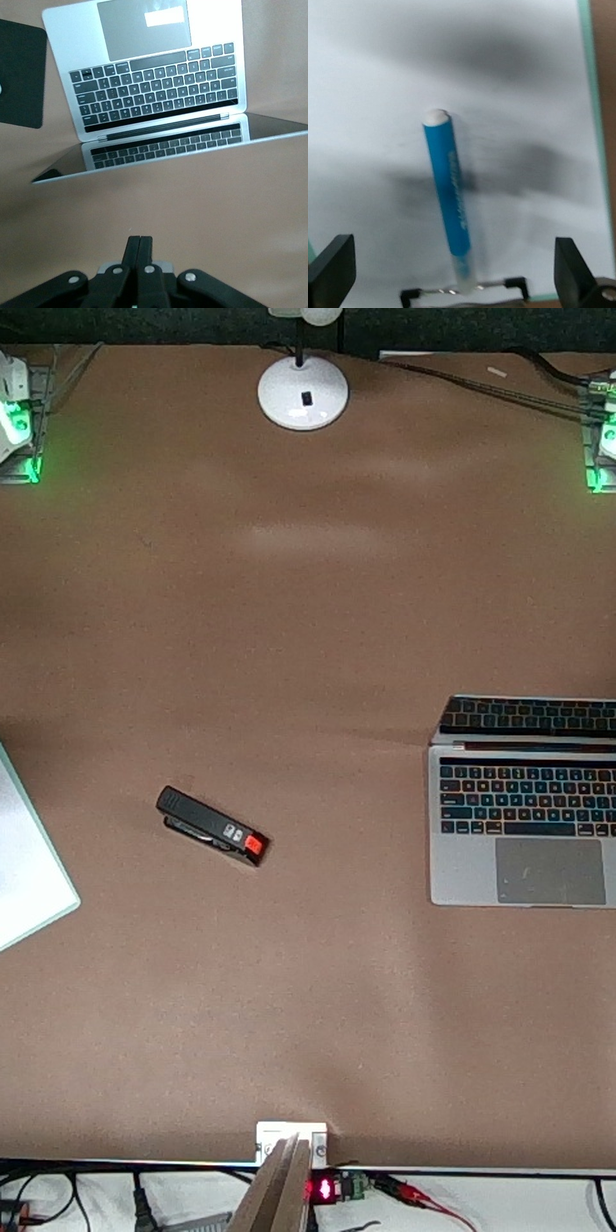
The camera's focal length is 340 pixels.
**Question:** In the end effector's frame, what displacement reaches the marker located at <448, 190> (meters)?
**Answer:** 0.009 m to the left, 0.012 m up, 0.047 m forward

